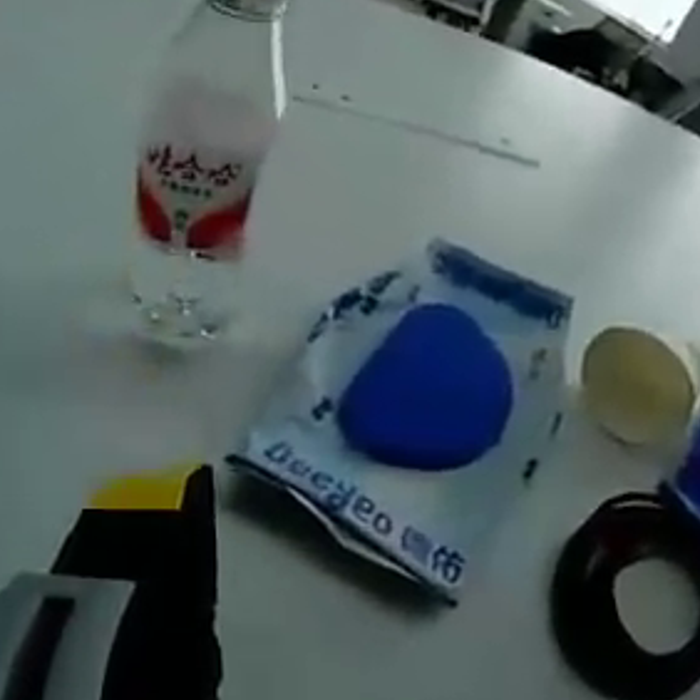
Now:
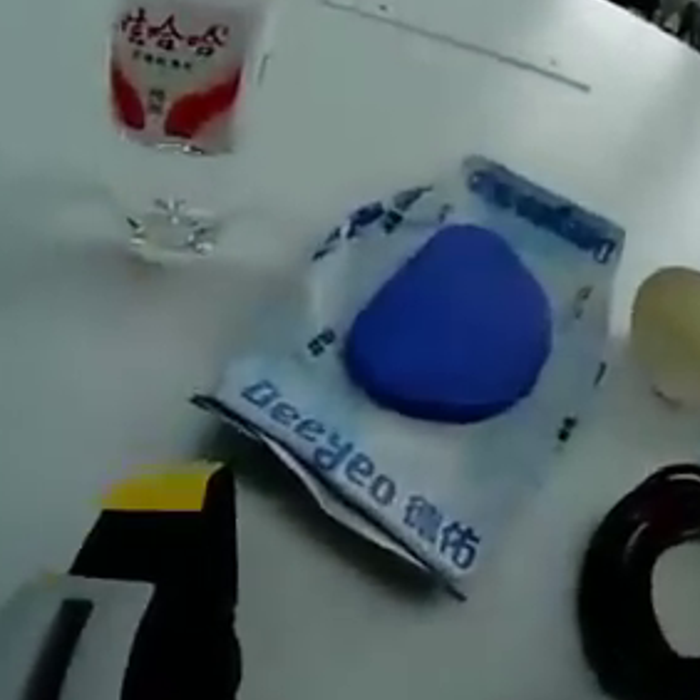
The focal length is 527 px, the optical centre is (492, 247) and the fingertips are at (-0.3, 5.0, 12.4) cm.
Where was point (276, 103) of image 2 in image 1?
[270, 207]
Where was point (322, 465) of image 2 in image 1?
[333, 506]
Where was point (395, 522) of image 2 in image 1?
[394, 548]
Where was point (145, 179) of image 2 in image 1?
[162, 278]
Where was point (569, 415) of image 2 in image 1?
[532, 458]
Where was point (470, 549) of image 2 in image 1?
[456, 568]
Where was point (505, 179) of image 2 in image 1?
[465, 260]
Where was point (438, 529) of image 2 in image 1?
[429, 553]
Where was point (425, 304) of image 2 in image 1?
[403, 373]
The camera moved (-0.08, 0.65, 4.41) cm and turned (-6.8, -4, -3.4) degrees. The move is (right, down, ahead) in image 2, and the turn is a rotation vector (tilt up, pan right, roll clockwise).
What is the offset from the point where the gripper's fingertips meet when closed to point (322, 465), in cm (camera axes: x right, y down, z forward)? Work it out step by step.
In image 1: (333, 506)
Lens distortion: too large to triangulate
Depth ≈ 13.8 cm
Right of the camera ≈ -4.9 cm
Down from the camera ≈ 6.3 cm
Offset = (right, down, depth) - fingertips = (-4.9, 6.3, 13.8) - (-0.3, 5.0, 12.4) = (-4.6, 1.3, 1.4) cm
If I closed now, would that point be between the fingertips? maybe
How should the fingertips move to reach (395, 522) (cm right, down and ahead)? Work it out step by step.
In image 1: (394, 548)
Lens distortion: too large to triangulate
Depth ≈ 14.1 cm
Right of the camera ≈ -2.9 cm
Down from the camera ≈ 8.3 cm
Offset = (right, down, depth) - fingertips = (-2.9, 8.3, 14.1) - (-0.3, 5.0, 12.4) = (-2.6, 3.3, 1.7) cm
If I closed now, would that point be between the fingertips? no
